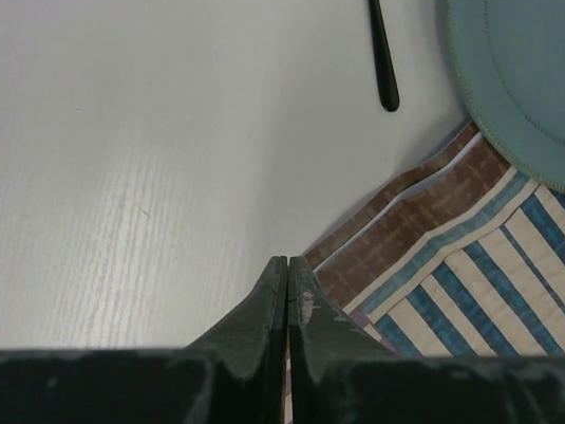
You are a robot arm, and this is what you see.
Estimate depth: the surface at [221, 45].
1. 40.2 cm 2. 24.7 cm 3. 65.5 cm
2

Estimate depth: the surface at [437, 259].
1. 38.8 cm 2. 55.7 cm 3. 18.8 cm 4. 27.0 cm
4

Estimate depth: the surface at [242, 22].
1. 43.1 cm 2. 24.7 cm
2

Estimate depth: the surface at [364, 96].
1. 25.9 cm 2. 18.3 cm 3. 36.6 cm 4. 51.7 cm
1

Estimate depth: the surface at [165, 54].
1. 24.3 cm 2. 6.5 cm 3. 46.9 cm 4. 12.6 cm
1

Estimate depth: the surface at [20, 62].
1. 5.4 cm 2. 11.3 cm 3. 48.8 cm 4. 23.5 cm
4

